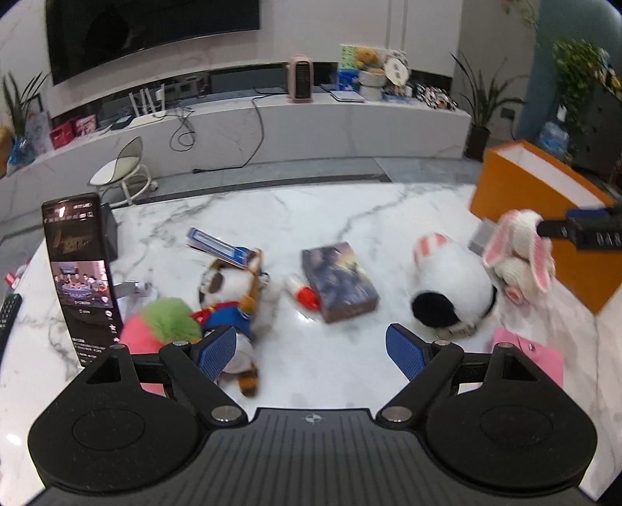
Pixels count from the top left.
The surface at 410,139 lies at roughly 147.1cm from the camera.
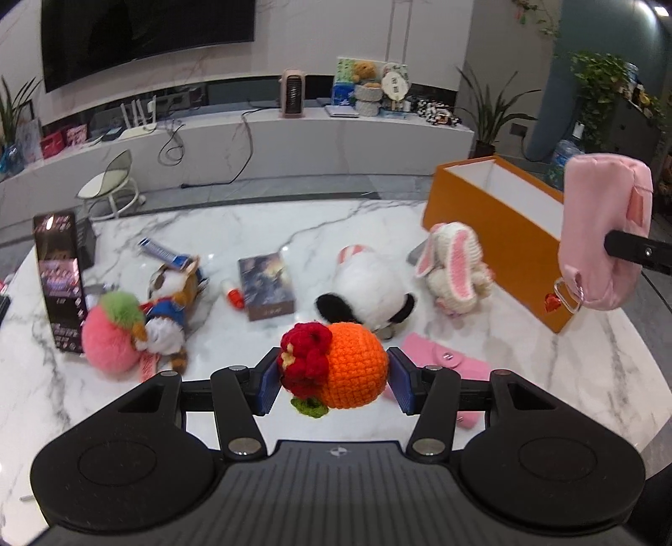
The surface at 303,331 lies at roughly 12.1cm from the camera.
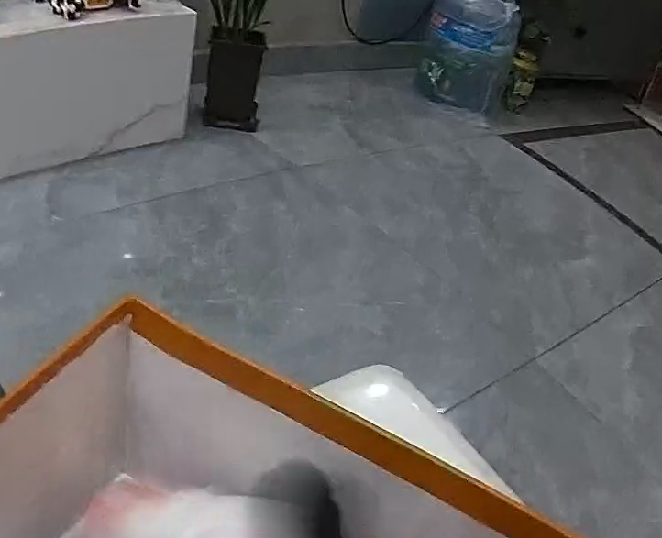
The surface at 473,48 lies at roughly 192.7cm from the camera.
